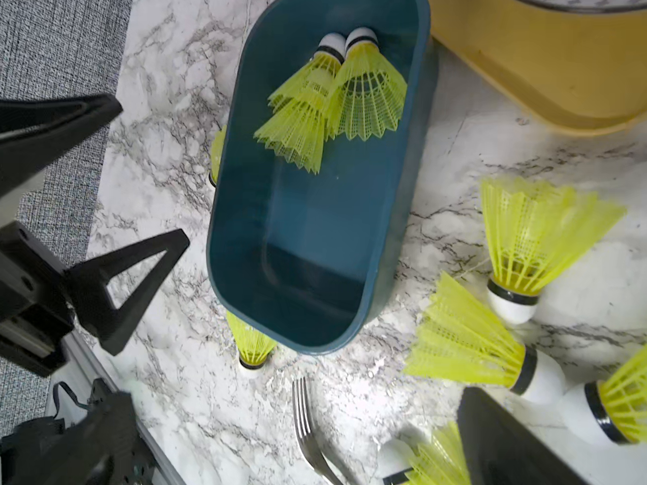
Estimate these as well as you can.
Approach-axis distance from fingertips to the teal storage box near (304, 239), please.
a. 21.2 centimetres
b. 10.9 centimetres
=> a
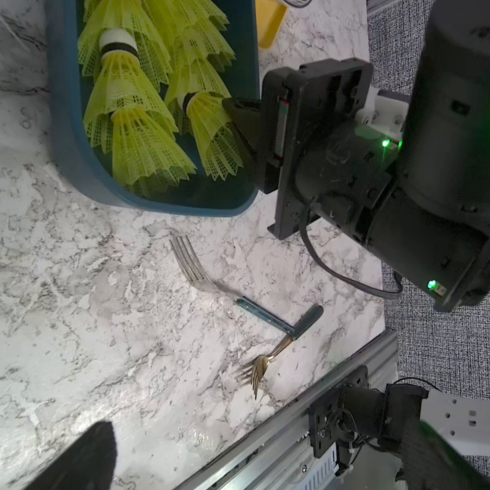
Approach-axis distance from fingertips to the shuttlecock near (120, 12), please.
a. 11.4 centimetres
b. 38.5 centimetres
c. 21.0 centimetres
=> c
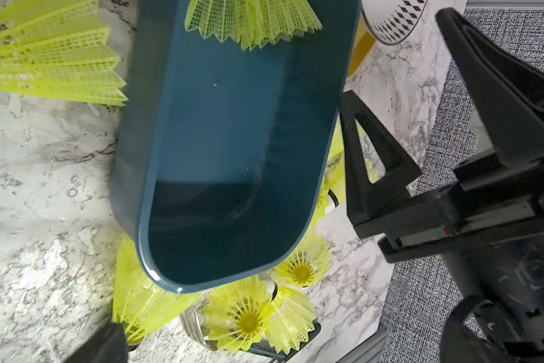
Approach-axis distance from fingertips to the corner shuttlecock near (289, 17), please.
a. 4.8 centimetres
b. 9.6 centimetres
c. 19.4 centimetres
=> c
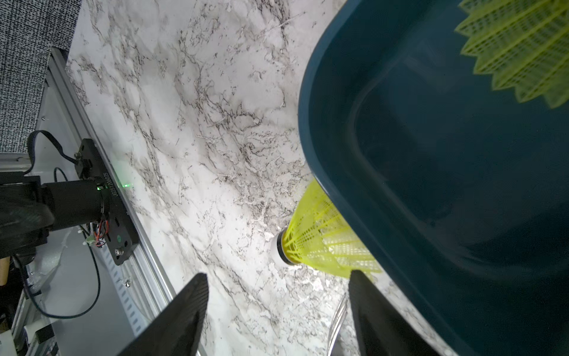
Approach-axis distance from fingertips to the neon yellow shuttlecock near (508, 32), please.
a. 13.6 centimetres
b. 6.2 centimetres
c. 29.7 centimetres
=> b
